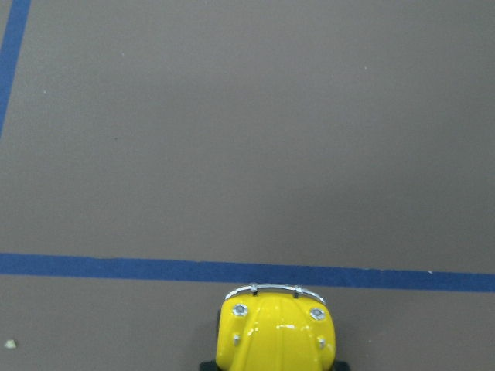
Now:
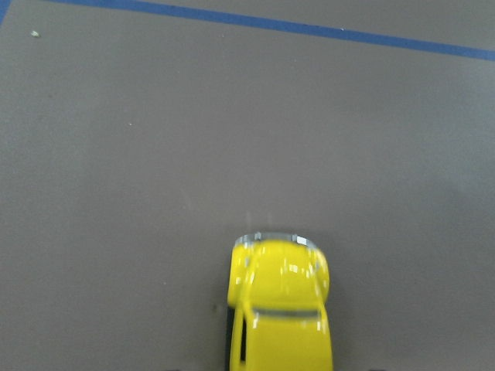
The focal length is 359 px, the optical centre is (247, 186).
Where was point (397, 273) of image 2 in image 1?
out of view
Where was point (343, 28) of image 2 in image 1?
[429, 264]
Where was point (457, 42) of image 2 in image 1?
out of view
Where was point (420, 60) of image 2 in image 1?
out of view
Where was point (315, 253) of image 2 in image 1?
moved
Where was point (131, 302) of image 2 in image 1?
out of view
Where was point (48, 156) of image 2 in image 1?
out of view
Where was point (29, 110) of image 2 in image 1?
out of view
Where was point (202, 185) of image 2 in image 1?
out of view
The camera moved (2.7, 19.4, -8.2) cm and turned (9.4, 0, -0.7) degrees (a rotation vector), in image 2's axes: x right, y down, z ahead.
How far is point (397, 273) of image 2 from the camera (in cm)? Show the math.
In image 1: out of view, so can't triangulate
Estimated depth ~ 20.3 cm
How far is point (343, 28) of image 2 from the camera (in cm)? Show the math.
In image 1: (429, 264)
Lens distortion: small
Without the rotation = (429, 264) rotated by (-9.4, 0, 0.7) degrees = (437, 331)
Parallax in y = 331 - 28 = 303 px
Pixels from centre = 331 - 186 = 145 px
Depth = (focal length * move down - pixels from centre * move ahead) / parallax = (359 * 19.4 - 145 * (-8.2)) / 303 = (6964.6 - (-1189)) / 303 = 8153.6 / 303 = 26.9 cm
